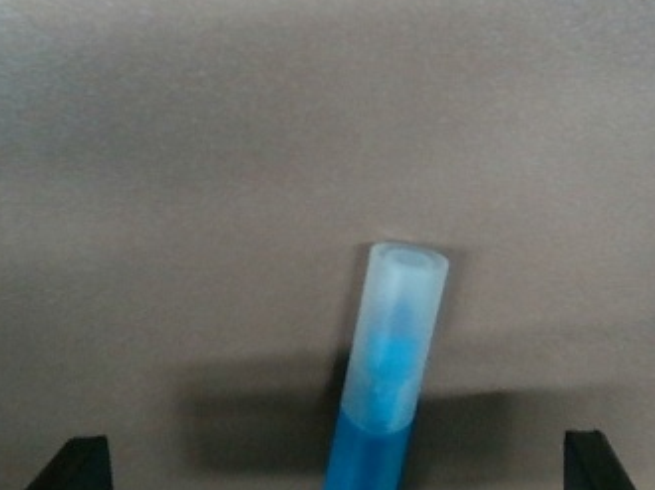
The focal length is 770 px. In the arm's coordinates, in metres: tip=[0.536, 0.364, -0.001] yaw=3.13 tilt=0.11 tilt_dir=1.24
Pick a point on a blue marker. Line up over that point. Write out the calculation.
Blue marker: pixel (405, 282)
Where the gripper would land: (339, 447)
Gap right in the picture ≈ 0.015 m
Gap up in the picture ≈ 0.039 m
Picture right, in the arm's axes = (cos(yaw), sin(yaw)) = (cos(3.13), sin(3.13)) = (-1.000, 0.012)
Picture up, in the arm's axes = (-sin(yaw), cos(yaw)) = (-0.012, -1.000)
Move = gap right * picture right + gap up * picture up = 0.015 * (-1.000, 0.012) + 0.039 * (-0.012, -1.000) = (-0.015, -0.039) m
Goal = tip + move = (0.536, 0.364) + (-0.015, -0.039) = (0.521, 0.325) m
Length of the move = sqrt((-0.015)^2 + (-0.039)^2) = 0.042 m
Lined up before the move (within 0.02 m)? 0.042 >= 0.02, so no
